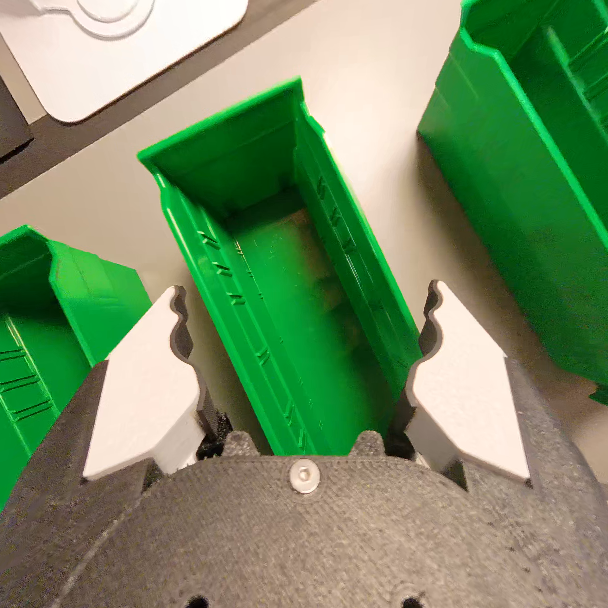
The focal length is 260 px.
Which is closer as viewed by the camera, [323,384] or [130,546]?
[130,546]

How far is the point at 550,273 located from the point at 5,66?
52.4 cm

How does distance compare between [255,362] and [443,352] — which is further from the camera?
[255,362]

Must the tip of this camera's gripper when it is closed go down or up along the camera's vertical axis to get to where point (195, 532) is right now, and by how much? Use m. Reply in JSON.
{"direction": "down", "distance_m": 0.055}

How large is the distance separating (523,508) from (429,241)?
233 millimetres

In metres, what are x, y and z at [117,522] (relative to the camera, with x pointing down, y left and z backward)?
(0.038, 0.033, -0.045)

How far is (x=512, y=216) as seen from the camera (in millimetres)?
190

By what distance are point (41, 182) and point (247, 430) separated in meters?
0.32

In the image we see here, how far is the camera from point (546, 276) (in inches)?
7.46

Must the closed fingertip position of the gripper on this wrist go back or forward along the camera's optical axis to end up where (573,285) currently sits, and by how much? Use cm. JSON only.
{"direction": "forward", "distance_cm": 1.9}

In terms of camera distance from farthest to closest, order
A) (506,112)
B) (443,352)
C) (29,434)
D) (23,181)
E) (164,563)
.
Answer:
(23,181) > (29,434) > (506,112) > (443,352) > (164,563)

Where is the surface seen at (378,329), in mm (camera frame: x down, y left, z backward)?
(20, -59, -202)

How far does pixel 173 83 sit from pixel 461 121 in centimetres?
26.3

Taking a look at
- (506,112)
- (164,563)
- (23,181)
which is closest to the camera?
(164,563)

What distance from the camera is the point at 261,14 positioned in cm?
24.5

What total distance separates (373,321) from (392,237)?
0.305 ft

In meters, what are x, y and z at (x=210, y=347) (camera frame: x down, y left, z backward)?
(0.043, 0.093, -0.254)

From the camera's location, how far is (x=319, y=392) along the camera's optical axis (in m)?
0.25

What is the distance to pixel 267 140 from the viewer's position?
17.7cm

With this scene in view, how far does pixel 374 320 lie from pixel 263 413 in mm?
107

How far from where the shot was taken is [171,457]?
6.2cm

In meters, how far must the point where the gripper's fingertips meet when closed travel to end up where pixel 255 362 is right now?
0.07

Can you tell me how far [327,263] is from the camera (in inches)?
9.74

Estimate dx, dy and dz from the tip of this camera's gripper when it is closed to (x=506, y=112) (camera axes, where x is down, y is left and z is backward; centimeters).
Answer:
(-9.9, -12.2, -0.1)

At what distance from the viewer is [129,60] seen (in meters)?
0.24

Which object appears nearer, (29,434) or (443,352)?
(443,352)

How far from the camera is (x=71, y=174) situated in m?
0.25
